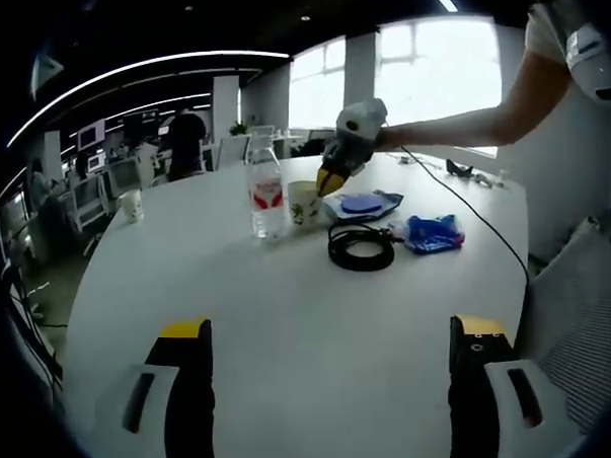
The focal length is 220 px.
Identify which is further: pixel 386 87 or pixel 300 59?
pixel 300 59

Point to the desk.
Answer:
(284,325)

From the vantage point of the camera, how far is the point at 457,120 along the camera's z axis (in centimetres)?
29.1

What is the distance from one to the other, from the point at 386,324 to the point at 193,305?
0.233 metres

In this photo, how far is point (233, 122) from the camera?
16.832 ft

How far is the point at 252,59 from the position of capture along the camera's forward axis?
3965 millimetres

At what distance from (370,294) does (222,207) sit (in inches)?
17.03

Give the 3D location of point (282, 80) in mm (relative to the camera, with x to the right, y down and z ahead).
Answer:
(-637, -3519, 4205)

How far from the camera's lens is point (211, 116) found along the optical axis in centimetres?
481.7

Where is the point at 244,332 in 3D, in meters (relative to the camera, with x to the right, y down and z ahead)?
(-0.067, 0.110, 0.204)

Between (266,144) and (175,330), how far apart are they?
28.3cm

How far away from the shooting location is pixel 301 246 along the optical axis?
1.169 feet

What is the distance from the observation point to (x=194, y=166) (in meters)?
2.310

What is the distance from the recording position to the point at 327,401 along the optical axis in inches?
5.31

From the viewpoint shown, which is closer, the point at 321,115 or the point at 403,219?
the point at 403,219

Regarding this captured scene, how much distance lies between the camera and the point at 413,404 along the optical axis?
118mm

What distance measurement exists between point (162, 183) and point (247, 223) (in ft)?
7.957

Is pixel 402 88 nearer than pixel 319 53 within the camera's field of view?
Yes
